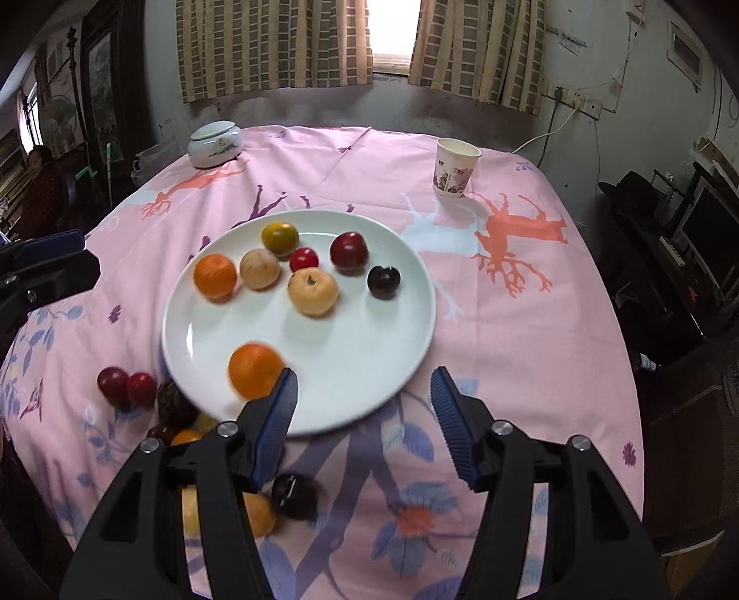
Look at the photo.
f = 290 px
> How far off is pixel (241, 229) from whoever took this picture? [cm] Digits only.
30.5
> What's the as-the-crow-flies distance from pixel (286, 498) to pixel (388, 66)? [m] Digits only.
1.213
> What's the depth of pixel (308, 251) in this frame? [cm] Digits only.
27.9
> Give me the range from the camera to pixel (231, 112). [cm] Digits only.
102.2
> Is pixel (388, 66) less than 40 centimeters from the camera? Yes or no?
no
